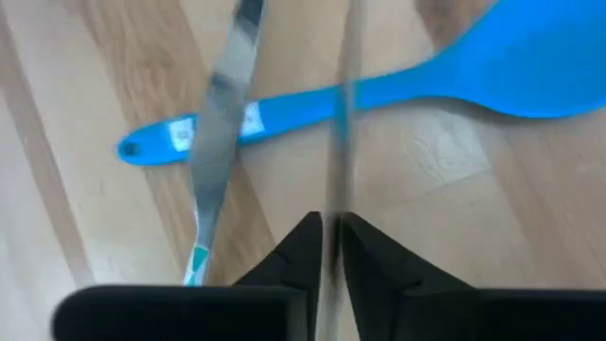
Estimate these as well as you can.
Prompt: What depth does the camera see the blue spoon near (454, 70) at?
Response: 10.3 cm

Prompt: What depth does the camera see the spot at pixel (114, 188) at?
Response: 14.3 cm

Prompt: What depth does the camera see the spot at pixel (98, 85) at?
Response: 14.6 cm

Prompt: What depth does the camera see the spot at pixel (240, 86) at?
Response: 11.9 cm

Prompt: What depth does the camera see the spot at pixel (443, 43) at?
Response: 11.5 cm

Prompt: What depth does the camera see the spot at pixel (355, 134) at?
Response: 12.2 cm

